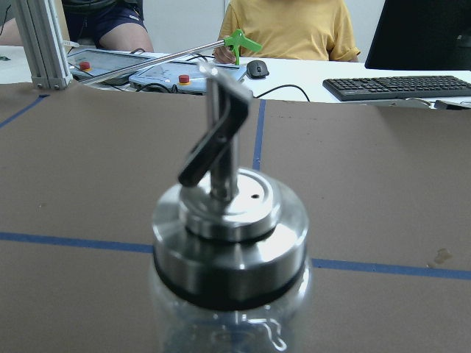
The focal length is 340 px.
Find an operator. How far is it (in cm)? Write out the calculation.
Pixel: (287, 25)
Endpoints: (220, 30), (352, 30)
Apparent size = 352 − 220 = 132 px
Physical size ≈ 54.3 cm
Depth = focal length × physical size / apparent size = 340 × 54.3 / 132 = 139.9 cm
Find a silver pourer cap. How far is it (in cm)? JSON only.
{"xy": [229, 213], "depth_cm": 10.1}
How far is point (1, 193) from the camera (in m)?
0.384
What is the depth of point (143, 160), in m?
0.450
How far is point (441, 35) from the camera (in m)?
0.675
